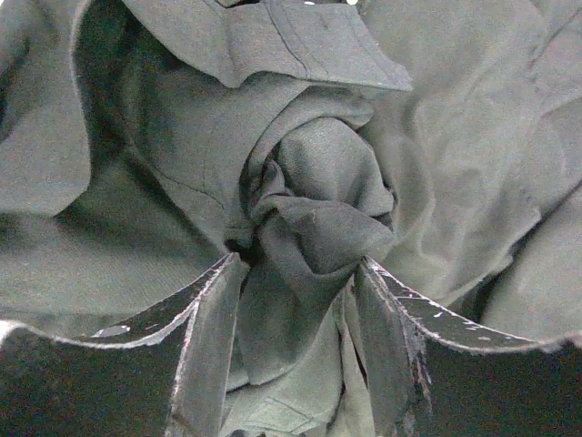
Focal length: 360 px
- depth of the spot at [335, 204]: 5.5 inches
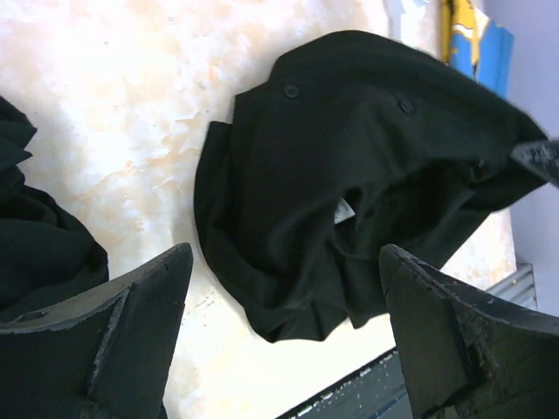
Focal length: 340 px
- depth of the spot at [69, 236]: 7.3 inches
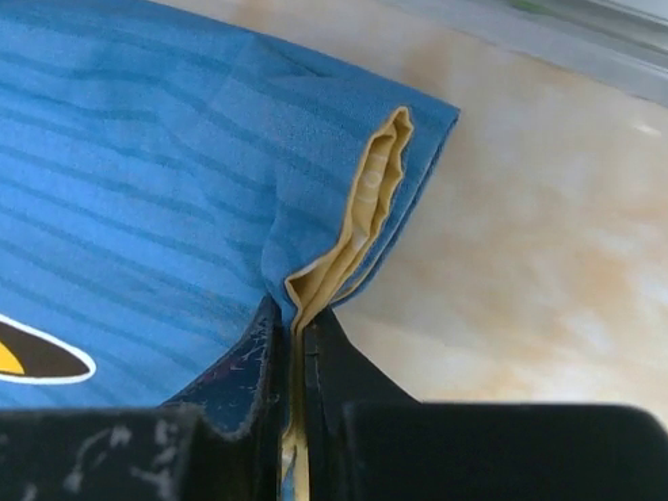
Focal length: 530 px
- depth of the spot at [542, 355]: 5.2 inches
